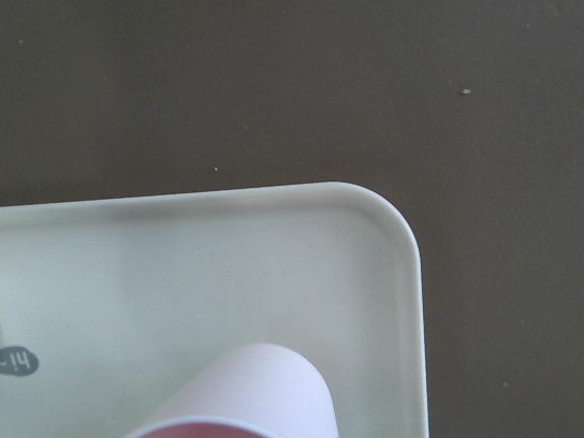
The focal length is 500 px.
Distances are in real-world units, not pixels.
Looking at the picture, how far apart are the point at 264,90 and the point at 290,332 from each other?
4.17 inches

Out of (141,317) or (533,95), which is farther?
(141,317)

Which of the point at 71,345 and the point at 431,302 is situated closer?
the point at 431,302

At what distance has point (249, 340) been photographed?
0.225m

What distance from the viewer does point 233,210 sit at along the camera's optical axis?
8.60 inches

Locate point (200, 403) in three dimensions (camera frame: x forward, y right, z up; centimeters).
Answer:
(16.1, -3.0, -6.0)

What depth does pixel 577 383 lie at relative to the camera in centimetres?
20.0

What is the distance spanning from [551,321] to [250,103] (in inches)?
6.05

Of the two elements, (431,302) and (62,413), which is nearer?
(431,302)

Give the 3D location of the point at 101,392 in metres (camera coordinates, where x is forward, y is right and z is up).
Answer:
(0.244, -0.094, -0.086)

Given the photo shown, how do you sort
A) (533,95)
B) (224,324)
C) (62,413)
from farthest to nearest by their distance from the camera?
1. (62,413)
2. (224,324)
3. (533,95)

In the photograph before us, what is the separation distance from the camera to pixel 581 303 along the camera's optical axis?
0.643 ft

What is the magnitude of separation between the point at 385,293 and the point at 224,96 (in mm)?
109

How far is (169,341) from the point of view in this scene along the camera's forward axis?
0.233 meters

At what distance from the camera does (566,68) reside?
0.188 metres

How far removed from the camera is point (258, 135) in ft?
0.703

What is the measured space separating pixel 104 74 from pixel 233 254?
99 mm

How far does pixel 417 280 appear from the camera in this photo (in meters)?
0.205

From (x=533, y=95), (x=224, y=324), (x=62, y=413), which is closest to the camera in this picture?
(x=533, y=95)

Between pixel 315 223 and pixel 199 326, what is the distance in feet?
0.241

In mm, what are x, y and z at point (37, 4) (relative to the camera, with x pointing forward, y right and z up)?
(227, -115, 96)

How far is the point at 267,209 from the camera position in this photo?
0.215 meters

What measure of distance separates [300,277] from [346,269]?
2.1 centimetres
